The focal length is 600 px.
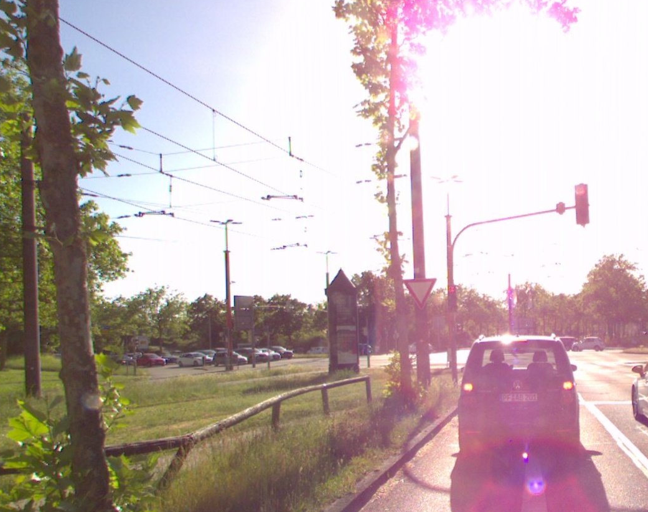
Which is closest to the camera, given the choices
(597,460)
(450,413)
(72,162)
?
(72,162)

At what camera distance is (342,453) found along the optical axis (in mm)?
7372

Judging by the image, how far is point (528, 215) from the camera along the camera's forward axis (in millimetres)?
16935

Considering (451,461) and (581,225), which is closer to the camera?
(451,461)

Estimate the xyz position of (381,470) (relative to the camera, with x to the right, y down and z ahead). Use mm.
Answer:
(609, 2298, 6499)

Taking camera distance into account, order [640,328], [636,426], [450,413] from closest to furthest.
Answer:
1. [636,426]
2. [450,413]
3. [640,328]

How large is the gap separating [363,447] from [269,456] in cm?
172

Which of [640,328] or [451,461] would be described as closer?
[451,461]

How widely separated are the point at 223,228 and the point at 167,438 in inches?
2030

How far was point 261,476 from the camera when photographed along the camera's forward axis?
598 centimetres

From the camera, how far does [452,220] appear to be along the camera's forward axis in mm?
40249

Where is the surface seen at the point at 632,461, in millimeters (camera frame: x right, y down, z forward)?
(3680, 2436, 6461)

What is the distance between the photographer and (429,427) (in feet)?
31.8

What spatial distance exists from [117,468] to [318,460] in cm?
322

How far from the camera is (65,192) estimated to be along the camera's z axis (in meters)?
4.33

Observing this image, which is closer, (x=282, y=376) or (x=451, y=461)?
(x=451, y=461)

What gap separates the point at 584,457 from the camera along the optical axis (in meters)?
6.99

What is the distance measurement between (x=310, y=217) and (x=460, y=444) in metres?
15.7

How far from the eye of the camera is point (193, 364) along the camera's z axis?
230 feet

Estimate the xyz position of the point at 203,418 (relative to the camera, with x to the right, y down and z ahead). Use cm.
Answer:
(-235, 336, 1355)

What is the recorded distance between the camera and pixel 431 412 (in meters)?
11.6

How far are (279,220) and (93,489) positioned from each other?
20.6 metres

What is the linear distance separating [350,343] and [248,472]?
25.5m
